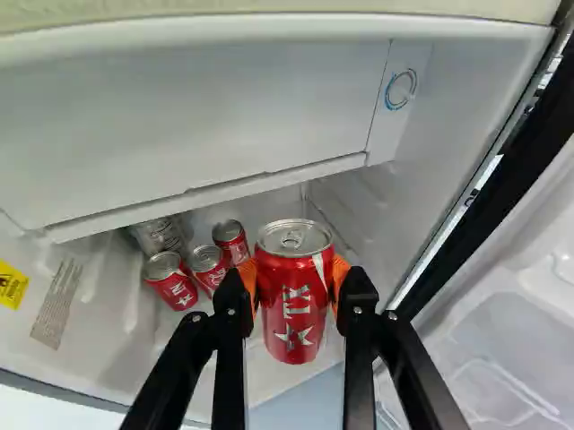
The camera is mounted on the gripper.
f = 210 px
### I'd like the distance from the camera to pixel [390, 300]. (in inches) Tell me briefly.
Its depth is about 15.1 in.

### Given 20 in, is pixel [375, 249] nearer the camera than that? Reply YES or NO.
YES.

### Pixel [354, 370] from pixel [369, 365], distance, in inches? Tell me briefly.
It comes to 0.3 in.

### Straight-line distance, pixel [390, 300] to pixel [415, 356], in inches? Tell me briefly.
approx 12.3 in

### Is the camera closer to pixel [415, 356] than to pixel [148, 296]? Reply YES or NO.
YES.

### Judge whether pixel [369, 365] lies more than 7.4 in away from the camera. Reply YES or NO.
NO.

